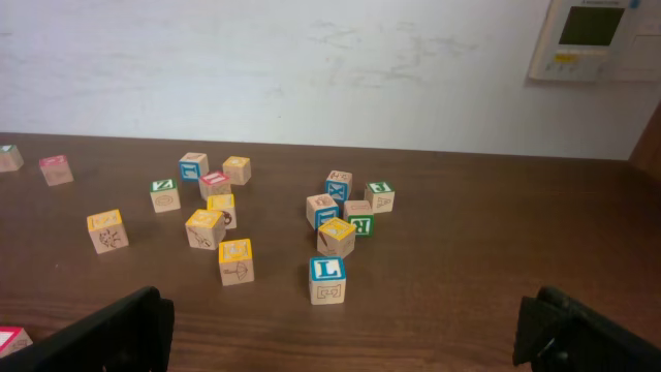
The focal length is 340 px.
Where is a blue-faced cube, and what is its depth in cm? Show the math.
Location: (322, 210)
Endpoints: (307, 217), (333, 200)
Size in pixels = sqrt((333 - 307)**2 + (217 - 200)**2) = 31 px
Real size ~ 3.9 cm
Depth = focal length * real size / size in pixels = 340 * 3.9 / 31 = 42.8 cm
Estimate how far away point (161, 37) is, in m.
0.555
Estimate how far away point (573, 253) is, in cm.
39.2
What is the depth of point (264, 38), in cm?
55.5
